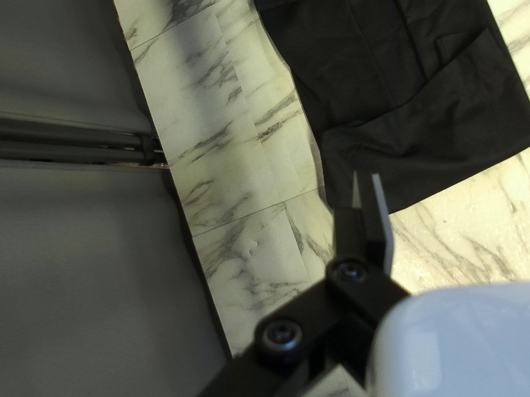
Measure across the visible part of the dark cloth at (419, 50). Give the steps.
True size ≈ 25.7 cm
Opposite edges: (299, 95), (495, 22)
Size in pixels = √((495 - 299)² + (95 - 22)²) = 209 px
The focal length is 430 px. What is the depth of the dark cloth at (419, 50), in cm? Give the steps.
Distance from the camera = focal length · true size / size in pixels = 430 · 25.7 / 209 = 52.9 cm
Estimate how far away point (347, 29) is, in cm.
56.7
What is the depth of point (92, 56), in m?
0.635
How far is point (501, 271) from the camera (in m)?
0.525
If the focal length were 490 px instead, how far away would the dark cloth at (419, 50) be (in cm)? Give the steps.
Distance from the camera = focal length · true size / size in pixels = 490 · 25.7 / 209 = 60.3 cm
